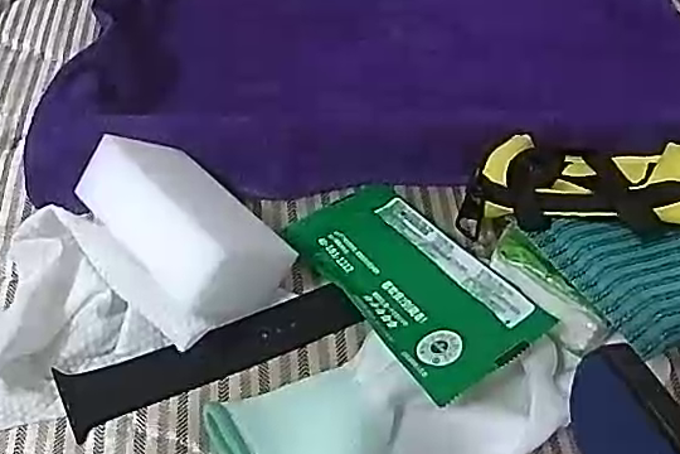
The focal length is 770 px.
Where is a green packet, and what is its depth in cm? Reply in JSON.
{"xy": [419, 291], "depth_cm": 29.6}
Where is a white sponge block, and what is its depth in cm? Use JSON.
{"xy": [181, 223], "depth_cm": 29.1}
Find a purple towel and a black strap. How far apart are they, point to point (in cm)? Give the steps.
Purple towel: at (375, 46), depth ≈ 43.8 cm
Black strap: at (202, 363), depth ≈ 30.0 cm
Difference across the image ≈ 16.9 cm
Depth difference = 43.8 - 30.0 = 13.8 cm
Distance = √(difference across the image² + depth difference²) = √(16.9² + 13.8²) = 21.8 cm
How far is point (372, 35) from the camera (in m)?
0.45
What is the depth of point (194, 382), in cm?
29.4
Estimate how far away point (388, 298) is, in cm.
30.0
